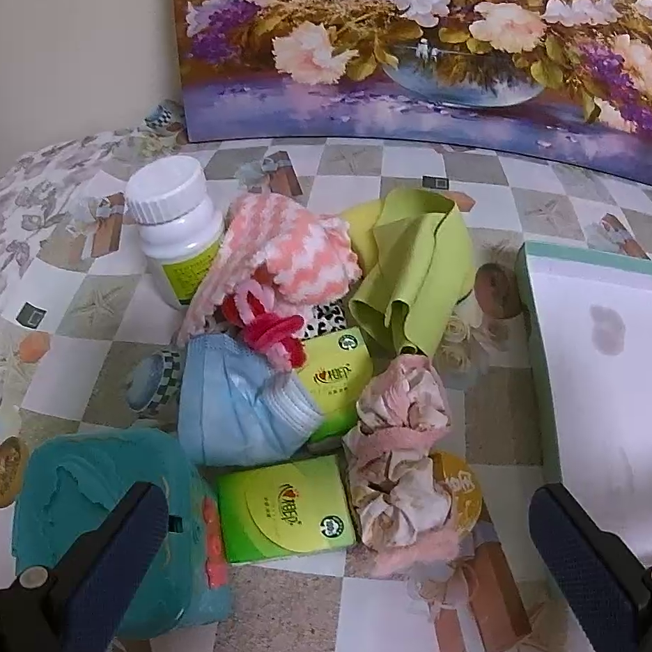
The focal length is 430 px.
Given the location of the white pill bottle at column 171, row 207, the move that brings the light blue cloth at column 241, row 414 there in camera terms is 0.04 m to the left, 0.11 m up and 0.00 m forward.
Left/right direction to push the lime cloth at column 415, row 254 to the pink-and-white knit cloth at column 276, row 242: left.
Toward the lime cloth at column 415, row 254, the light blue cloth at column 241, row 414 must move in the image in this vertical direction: up.
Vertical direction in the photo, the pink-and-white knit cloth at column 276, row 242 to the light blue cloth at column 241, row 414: down.
